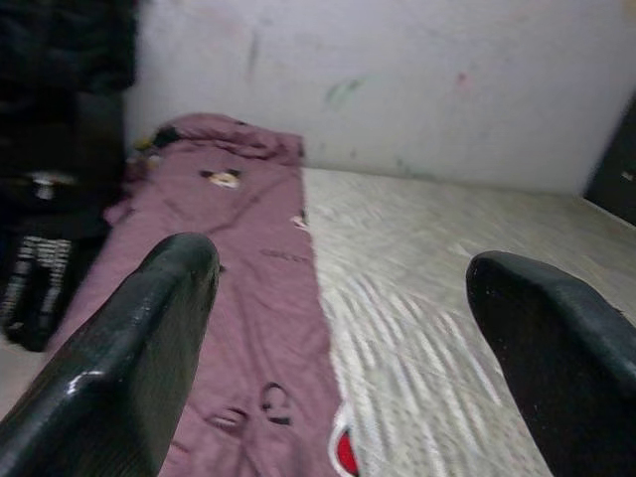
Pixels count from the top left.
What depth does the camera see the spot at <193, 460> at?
It's about 39.2 centimetres away.
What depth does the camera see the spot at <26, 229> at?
It's about 97.7 centimetres away.
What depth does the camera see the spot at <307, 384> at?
It's about 55.7 centimetres away.
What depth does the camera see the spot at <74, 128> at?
It's about 96.5 centimetres away.
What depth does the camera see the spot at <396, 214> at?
It's about 121.1 centimetres away.
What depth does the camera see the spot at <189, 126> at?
It's about 127.8 centimetres away.
